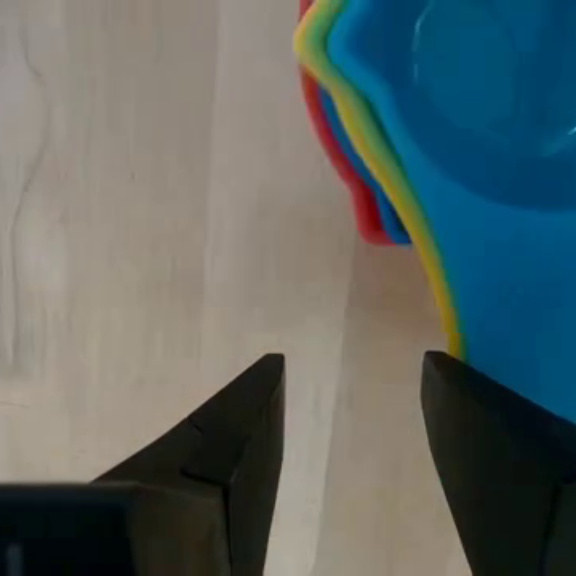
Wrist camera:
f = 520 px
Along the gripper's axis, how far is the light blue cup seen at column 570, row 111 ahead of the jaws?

Looks like 3.5 cm.

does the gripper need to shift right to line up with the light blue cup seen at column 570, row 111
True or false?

true

